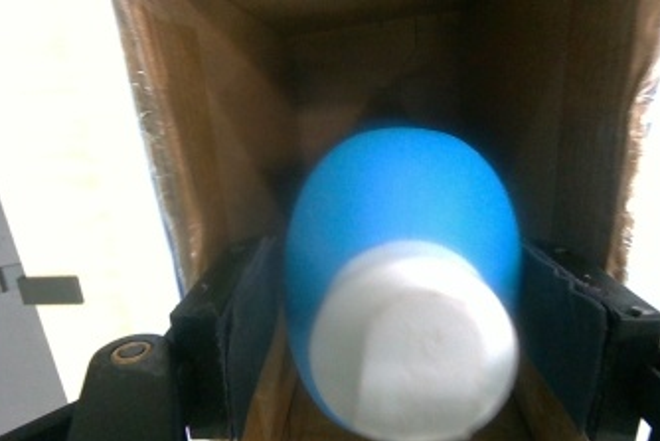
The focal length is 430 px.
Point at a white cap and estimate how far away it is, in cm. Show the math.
Pixel: (415, 345)
Edge pixels: (371, 437), (461, 258)
Apparent size = √((461 − 371)² + (437 − 258)²) = 200 px
Real size ≈ 3.3 cm
Distance from the camera = focal length × real size / apparent size = 430 × 3.3 / 200 = 7.1 cm
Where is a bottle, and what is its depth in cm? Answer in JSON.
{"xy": [404, 244], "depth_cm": 7.3}
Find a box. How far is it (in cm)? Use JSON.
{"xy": [263, 74], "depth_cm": 16.7}
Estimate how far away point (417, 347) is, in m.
0.067
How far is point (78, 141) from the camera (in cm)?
26.7
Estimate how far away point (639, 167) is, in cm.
8.5
